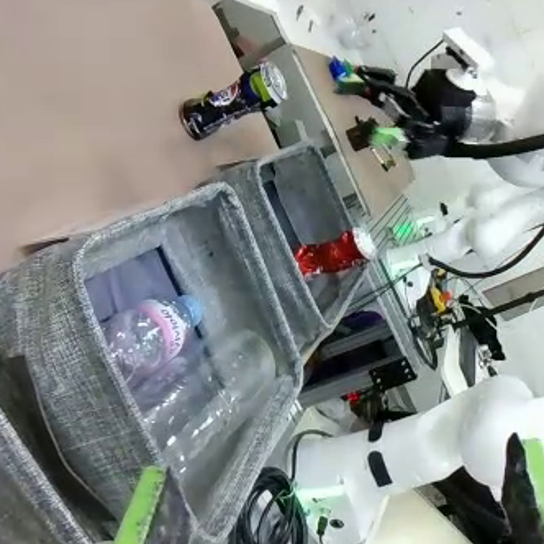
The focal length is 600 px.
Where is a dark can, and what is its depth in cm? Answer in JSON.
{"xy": [259, 89], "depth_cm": 68.7}
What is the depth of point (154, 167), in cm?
63.2
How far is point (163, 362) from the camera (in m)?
0.465
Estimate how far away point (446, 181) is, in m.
3.298
